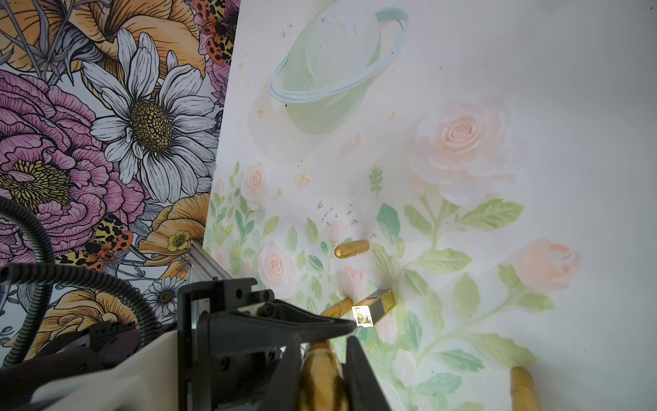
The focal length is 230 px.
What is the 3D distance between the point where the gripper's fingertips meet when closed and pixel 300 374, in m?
0.017

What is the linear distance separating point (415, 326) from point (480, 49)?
1.038ft

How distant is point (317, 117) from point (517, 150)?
0.281 meters

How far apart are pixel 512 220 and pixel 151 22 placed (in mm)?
705

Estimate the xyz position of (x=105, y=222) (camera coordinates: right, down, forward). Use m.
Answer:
(-0.489, 0.015, 0.517)

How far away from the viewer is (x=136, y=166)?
52.8 centimetres

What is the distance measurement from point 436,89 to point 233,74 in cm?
47.0

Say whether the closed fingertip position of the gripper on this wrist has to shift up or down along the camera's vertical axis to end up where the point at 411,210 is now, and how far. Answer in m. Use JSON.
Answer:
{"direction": "up", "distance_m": 0.055}

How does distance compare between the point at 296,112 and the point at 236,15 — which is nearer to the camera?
the point at 296,112

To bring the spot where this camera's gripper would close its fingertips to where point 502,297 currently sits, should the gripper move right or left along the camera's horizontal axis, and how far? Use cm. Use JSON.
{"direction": "right", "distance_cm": 19.3}

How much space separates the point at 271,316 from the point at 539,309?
263mm

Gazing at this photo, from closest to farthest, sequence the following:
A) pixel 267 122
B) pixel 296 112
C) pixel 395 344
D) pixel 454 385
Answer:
pixel 454 385
pixel 395 344
pixel 296 112
pixel 267 122

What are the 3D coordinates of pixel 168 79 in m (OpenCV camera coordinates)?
(-0.351, -0.286, 0.523)

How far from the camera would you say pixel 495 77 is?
0.249 meters

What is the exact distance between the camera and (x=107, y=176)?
494 mm

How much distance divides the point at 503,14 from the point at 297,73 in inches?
11.92

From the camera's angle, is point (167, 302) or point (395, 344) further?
point (167, 302)

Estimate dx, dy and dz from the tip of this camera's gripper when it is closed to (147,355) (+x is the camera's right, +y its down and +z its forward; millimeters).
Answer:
(-85, 12, 16)

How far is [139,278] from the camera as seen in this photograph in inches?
23.94

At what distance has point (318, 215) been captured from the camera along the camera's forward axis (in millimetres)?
398

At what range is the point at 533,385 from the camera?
0.730 ft

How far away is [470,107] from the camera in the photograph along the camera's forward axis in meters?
0.263

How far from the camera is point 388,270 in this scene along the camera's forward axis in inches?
12.73

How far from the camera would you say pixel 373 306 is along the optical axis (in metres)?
0.270

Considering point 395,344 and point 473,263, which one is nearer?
point 473,263

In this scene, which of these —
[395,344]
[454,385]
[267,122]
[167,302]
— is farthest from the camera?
[167,302]

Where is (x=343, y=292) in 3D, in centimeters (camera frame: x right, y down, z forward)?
(3.3, 11.7, 36.9)
